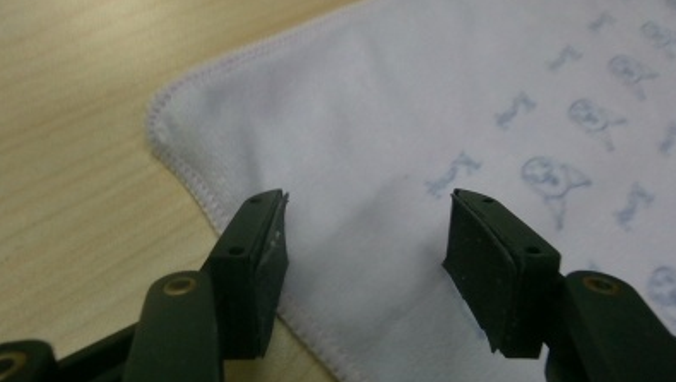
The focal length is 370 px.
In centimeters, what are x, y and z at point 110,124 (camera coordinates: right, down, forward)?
(-7.3, -2.1, 11.6)

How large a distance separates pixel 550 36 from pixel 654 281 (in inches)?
5.15

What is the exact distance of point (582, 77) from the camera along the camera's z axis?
18.5cm

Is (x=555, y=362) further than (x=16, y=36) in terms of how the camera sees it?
No

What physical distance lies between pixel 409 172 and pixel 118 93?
0.103m

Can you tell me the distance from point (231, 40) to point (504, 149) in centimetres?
11.7

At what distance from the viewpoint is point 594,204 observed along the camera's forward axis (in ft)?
0.493

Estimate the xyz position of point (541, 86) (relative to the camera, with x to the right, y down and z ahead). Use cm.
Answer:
(9.5, -4.9, 17.5)

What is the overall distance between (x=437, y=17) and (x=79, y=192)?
168 millimetres

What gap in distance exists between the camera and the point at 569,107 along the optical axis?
0.173 metres

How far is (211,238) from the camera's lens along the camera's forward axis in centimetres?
10.7

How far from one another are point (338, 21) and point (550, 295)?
0.139 metres

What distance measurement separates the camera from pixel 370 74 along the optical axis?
0.152 metres

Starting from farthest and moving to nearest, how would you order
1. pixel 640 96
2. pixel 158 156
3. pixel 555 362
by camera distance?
pixel 640 96
pixel 158 156
pixel 555 362

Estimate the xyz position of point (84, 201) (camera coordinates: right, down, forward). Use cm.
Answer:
(-7.2, 0.3, 10.3)

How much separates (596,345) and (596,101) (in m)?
0.166

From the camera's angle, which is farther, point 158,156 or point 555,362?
point 158,156

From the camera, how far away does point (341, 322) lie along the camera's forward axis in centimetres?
10.6

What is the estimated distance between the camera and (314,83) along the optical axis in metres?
0.143

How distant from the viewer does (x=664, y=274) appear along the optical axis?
13.3 cm

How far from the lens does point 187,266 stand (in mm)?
101

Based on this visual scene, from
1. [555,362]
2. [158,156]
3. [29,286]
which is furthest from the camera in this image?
[158,156]
